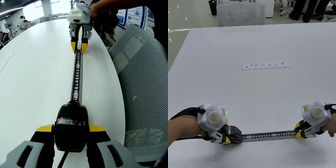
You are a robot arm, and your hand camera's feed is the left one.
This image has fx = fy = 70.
Looking at this photo, would you say point (59, 79) is nearer to the camera than the black tape measure at (71, 127)? True or false? -> False.
Is the camera more than 300 millimeters away from point (62, 31)? True or false? -> True.
Which sits closer to the camera, point (92, 35) or point (123, 35), in this frame? -> Point (123, 35).
Which is the more distant of point (77, 74) and point (112, 56)? -> Point (112, 56).
Determine whether point (85, 76) is positioned at a distance of less than 500 millimeters from the camera. True or false? -> True.
